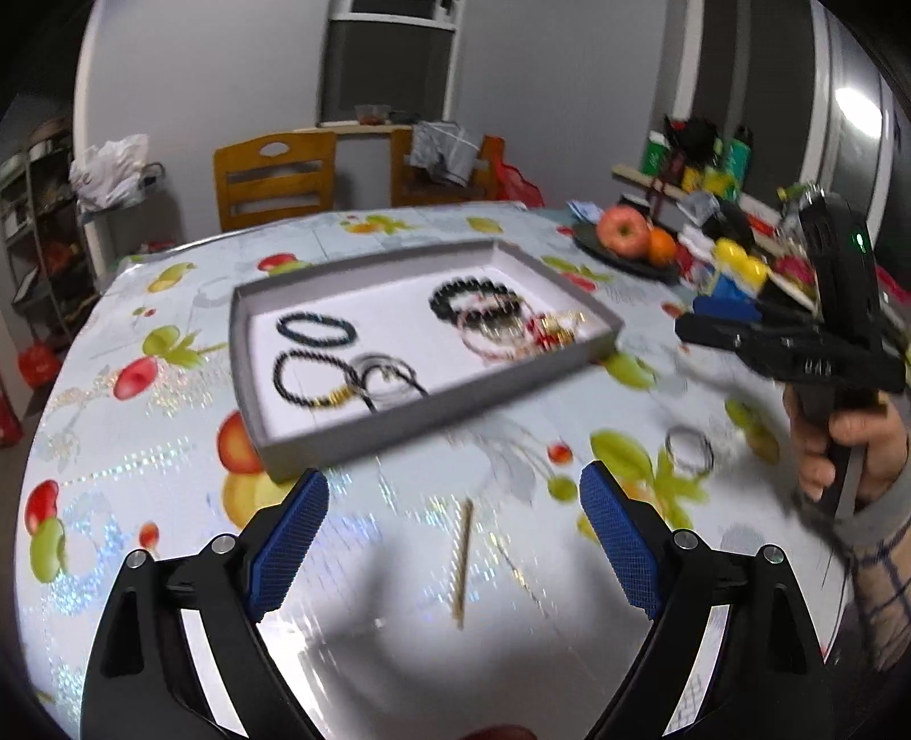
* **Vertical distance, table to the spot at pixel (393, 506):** 0.0 cm
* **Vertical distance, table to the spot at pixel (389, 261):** 2.6 cm
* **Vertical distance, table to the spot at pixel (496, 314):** 1.6 cm
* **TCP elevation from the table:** 5.7 cm
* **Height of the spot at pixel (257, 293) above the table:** 2.3 cm
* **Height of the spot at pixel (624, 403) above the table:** 0.0 cm
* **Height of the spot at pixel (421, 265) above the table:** 1.7 cm
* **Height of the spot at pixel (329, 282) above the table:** 1.6 cm
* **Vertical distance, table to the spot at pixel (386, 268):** 1.9 cm
